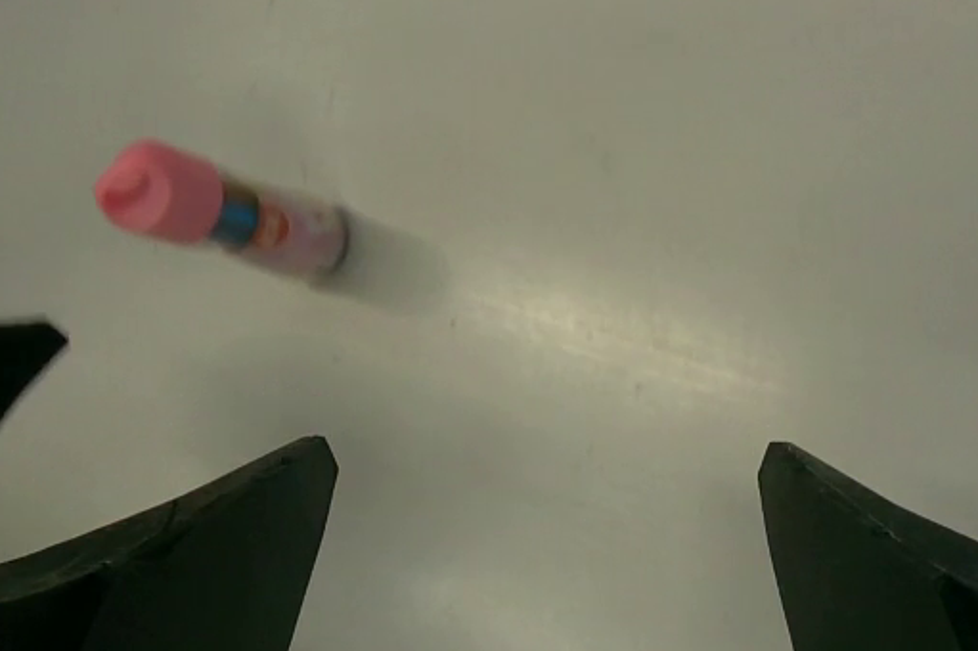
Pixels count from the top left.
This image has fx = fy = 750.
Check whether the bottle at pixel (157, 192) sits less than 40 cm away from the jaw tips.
yes
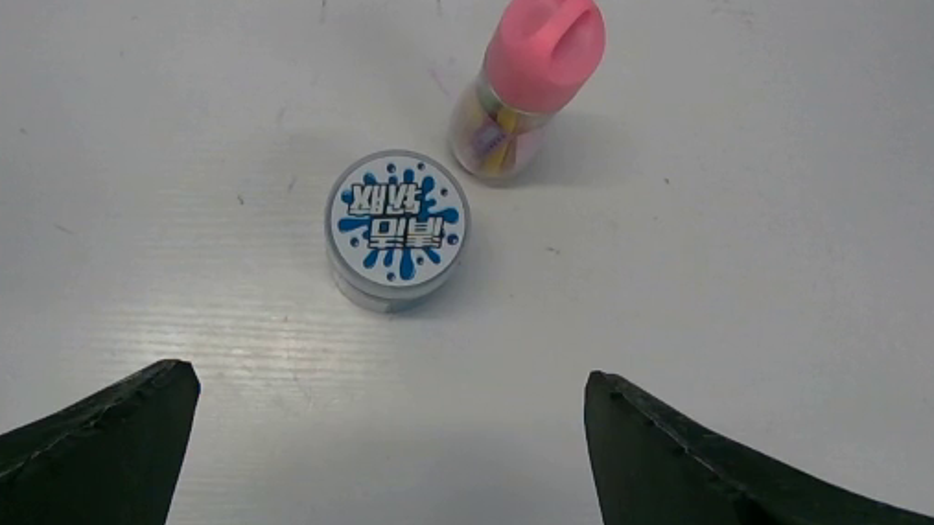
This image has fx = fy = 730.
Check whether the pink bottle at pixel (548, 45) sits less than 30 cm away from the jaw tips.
yes
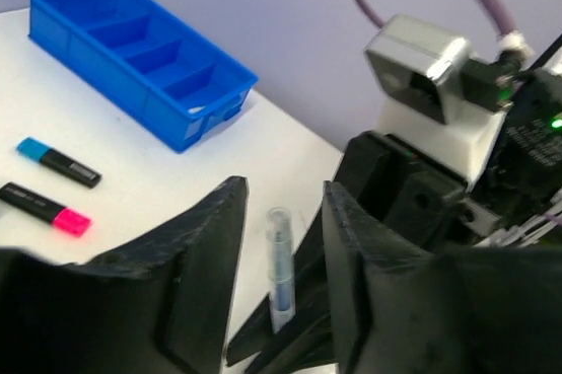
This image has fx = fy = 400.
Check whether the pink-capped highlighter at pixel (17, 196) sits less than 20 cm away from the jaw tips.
no
